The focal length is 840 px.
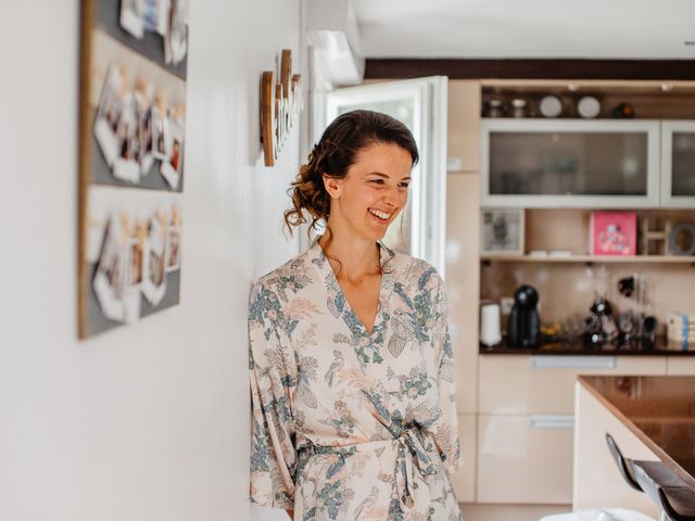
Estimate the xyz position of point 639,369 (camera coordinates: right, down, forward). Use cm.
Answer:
(158, 59, 454)

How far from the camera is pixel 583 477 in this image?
355 centimetres

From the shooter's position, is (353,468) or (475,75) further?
(475,75)

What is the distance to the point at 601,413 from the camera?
11.6ft

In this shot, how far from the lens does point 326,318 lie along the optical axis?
184 centimetres

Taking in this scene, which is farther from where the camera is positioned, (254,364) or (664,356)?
(664,356)

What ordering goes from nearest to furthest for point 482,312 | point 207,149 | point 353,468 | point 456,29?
1. point 207,149
2. point 353,468
3. point 456,29
4. point 482,312

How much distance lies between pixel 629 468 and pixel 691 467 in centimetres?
57

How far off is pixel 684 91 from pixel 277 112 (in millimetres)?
3586

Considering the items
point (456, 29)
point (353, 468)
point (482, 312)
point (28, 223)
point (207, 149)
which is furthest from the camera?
point (482, 312)

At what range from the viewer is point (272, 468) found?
190cm

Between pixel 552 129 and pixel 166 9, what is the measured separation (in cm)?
396

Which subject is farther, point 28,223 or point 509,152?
point 509,152

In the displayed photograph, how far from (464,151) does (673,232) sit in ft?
4.28

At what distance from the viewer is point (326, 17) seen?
10.1 feet

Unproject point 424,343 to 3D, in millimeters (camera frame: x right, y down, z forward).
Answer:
(175, 190, 1920)

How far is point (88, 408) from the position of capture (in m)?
0.77

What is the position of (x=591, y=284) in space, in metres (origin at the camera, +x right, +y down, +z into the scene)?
(1.45, 0.15, 4.98)

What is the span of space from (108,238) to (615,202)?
166 inches

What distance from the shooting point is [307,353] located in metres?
1.82

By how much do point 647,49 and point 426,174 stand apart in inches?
56.6

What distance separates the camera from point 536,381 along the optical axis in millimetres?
4574

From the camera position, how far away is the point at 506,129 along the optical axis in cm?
465
